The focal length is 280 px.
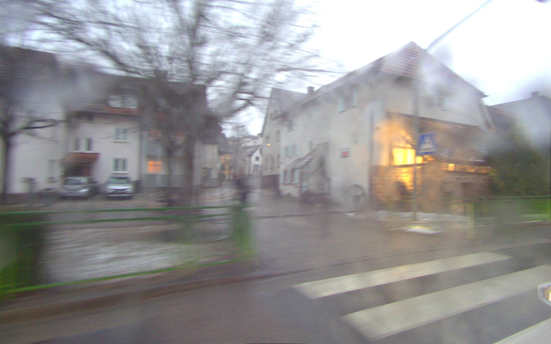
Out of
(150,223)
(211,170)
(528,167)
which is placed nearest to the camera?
(150,223)

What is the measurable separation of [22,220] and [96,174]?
24.9 meters

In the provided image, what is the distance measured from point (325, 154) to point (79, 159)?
1935 centimetres

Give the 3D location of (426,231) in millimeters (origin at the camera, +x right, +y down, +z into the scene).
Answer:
(4142, 1536, 7859)

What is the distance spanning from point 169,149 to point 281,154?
15.4 metres

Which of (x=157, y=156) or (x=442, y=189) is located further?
(x=157, y=156)

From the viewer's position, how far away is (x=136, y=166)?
25.4 m

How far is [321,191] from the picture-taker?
1819 centimetres

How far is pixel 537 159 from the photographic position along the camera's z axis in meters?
13.4

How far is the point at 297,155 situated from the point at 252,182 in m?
17.1

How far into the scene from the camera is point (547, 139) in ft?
44.4

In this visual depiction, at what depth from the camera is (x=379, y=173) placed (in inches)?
623

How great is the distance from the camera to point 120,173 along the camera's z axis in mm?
25093

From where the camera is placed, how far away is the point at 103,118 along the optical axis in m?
24.8

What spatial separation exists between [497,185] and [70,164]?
3040 cm

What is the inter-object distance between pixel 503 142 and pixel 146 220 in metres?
17.0

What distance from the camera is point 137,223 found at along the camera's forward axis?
8.02m

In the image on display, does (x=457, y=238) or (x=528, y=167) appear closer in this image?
(x=457, y=238)

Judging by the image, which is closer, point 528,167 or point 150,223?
point 150,223

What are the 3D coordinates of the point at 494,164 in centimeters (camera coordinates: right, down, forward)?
(1111, -47, 1450)

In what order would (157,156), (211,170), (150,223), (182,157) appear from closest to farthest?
1. (182,157)
2. (150,223)
3. (157,156)
4. (211,170)

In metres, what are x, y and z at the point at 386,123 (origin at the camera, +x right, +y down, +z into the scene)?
(6.29, -2.80, 16.28)

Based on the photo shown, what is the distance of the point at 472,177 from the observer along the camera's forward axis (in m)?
14.8
